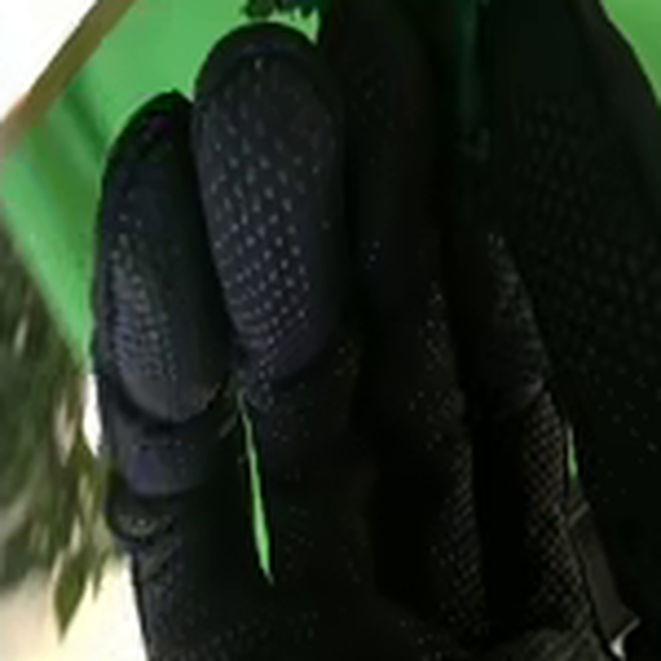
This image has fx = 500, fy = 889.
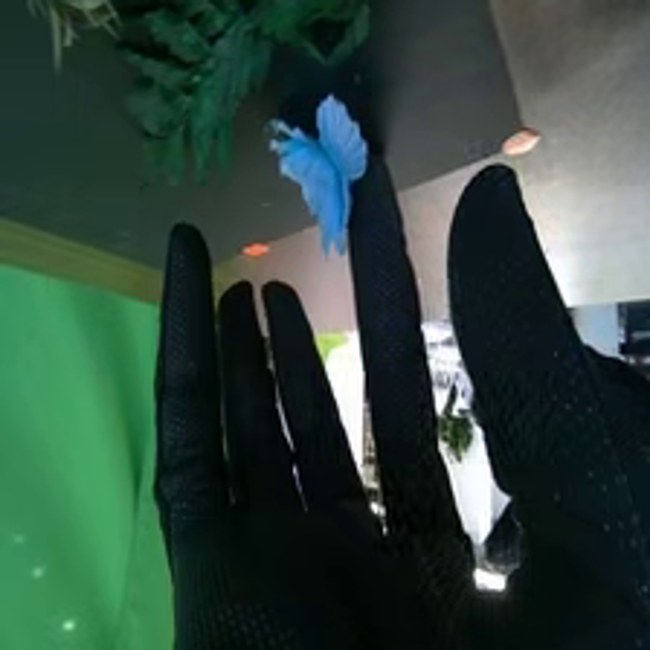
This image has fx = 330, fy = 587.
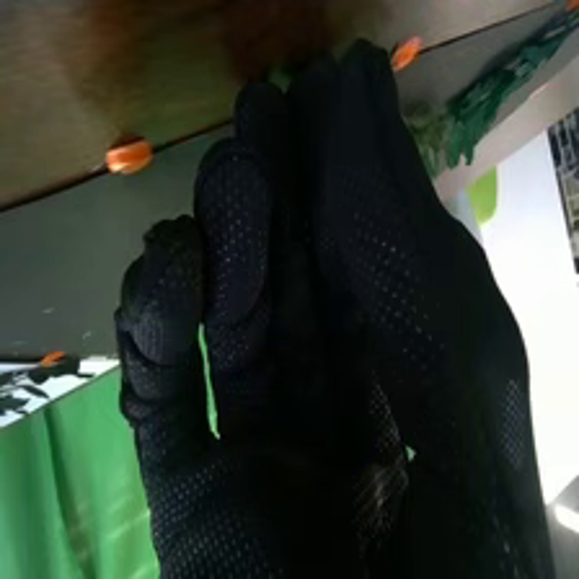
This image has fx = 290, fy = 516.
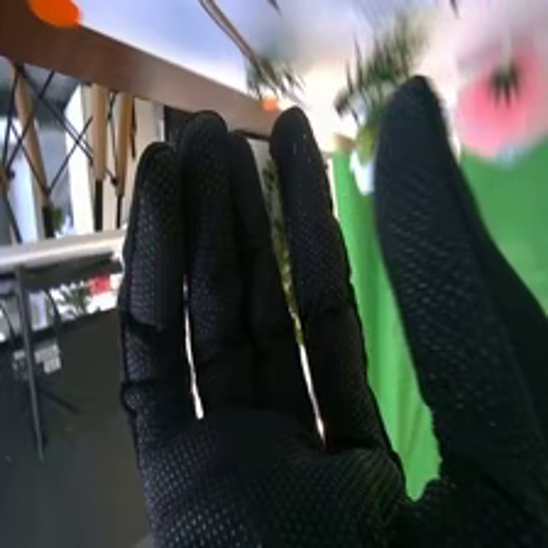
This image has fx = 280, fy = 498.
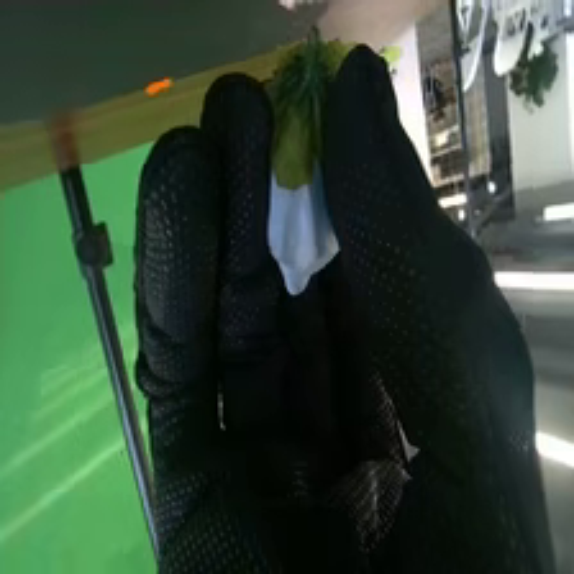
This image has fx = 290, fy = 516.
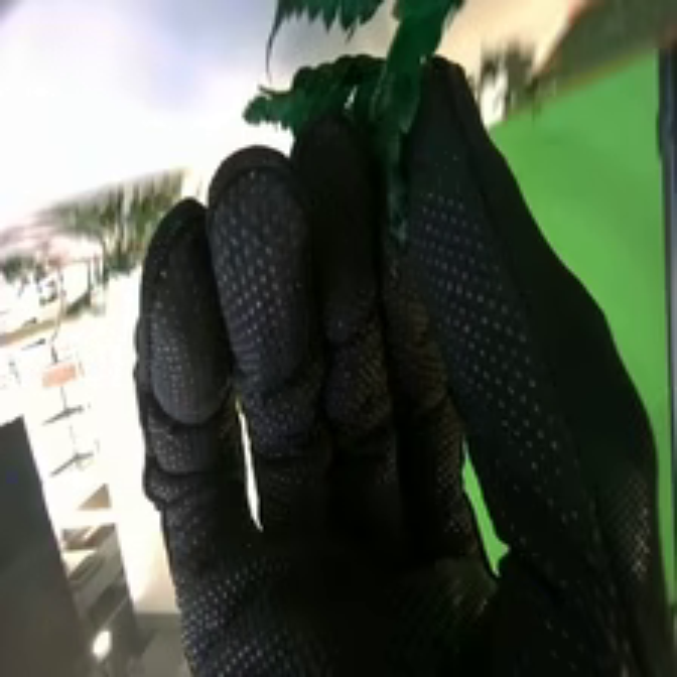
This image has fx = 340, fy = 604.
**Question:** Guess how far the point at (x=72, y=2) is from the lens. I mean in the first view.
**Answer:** It's 37.1 centimetres away.

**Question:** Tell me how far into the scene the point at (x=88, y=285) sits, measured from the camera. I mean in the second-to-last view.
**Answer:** It's about 34.8 centimetres away.

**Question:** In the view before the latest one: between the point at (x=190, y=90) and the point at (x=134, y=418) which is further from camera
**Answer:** Looks like the point at (x=134, y=418).

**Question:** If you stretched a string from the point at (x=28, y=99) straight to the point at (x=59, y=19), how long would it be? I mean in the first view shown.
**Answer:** Around 7.3 centimetres, point to point.

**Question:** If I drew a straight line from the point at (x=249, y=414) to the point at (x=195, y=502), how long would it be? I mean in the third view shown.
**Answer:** About 2.0 centimetres, straight-line.

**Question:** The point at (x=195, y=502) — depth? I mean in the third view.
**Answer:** Estimated at 8.0 centimetres.

